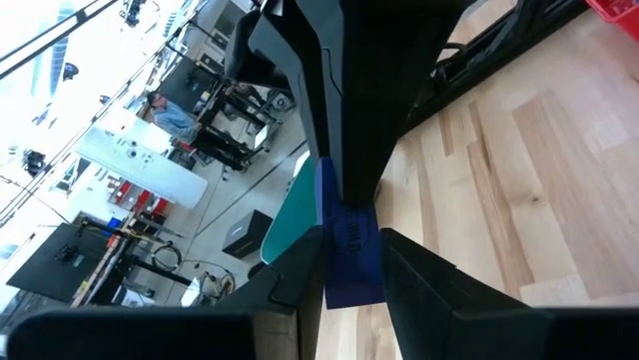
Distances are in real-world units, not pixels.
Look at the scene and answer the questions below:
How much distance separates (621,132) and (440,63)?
0.855 feet

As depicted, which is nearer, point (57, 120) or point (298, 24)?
point (298, 24)

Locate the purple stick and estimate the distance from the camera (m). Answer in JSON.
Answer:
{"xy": [351, 262], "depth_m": 0.103}

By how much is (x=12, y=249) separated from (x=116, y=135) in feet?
5.58

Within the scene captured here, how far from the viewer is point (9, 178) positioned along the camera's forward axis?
3.56 m

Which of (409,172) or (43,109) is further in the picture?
(43,109)

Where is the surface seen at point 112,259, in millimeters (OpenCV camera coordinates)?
(-1988, 722, 3033)

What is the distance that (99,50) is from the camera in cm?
401.5

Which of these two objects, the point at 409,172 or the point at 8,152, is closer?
the point at 409,172

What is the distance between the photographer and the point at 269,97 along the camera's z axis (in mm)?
4349

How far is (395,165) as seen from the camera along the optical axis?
490mm

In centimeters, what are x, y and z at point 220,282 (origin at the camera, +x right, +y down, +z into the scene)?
(-101.4, 98.5, 320.1)

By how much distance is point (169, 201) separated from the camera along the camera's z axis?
4714mm

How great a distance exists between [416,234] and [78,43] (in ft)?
16.13

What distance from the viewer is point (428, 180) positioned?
417mm

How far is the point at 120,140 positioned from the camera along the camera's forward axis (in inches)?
169.28

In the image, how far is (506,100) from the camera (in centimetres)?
37.9

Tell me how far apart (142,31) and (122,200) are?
7.479ft
